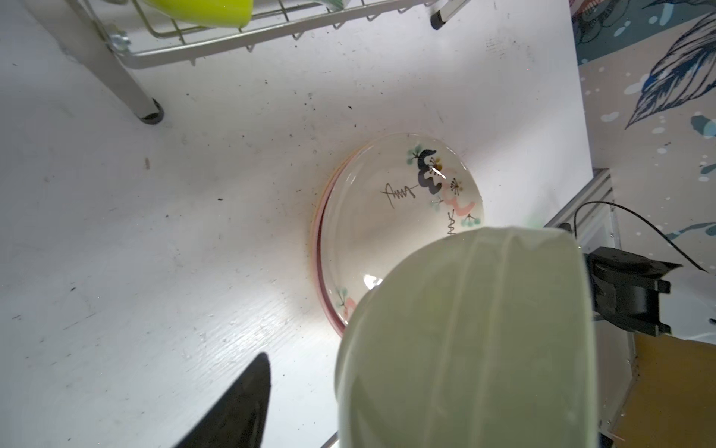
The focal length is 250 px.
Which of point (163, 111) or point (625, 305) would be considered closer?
point (163, 111)

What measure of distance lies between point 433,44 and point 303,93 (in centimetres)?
18.0

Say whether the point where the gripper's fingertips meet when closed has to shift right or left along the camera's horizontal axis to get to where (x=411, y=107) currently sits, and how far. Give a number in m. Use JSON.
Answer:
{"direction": "right", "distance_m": 0.064}

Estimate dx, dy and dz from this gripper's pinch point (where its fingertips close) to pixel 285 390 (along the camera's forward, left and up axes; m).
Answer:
(0.139, 0.066, -0.098)

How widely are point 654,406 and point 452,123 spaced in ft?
3.02

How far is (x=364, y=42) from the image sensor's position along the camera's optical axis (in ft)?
0.84

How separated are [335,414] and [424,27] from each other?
1.350 feet

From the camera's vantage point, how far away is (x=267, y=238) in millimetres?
220

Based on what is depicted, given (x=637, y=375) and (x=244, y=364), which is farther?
(x=637, y=375)

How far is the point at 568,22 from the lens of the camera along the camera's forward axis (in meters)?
0.45

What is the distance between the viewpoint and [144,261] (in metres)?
0.18

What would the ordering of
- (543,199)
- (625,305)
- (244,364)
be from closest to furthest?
(244,364), (625,305), (543,199)

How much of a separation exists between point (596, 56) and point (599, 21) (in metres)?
0.06

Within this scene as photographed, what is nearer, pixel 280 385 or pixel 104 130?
pixel 104 130

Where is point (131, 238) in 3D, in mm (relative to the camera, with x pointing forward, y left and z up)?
(177, 159, -13)

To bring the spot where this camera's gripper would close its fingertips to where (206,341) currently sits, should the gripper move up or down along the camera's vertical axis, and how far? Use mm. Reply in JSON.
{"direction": "down", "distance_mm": 42}

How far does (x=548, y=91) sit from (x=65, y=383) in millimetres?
654

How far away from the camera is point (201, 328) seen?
0.654 feet

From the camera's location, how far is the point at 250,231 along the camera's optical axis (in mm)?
214

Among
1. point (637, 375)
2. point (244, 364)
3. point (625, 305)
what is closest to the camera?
point (244, 364)

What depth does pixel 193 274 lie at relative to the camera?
196mm

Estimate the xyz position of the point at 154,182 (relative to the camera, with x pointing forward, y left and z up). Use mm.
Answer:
(182, 146, 24)

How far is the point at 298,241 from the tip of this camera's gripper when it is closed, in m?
0.15

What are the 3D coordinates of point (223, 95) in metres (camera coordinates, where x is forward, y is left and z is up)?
(0.200, 0.106, 0.091)

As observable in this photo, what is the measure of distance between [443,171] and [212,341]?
26.4cm

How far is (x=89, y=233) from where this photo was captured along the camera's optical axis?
16.7 cm

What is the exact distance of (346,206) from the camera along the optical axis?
0.24 metres
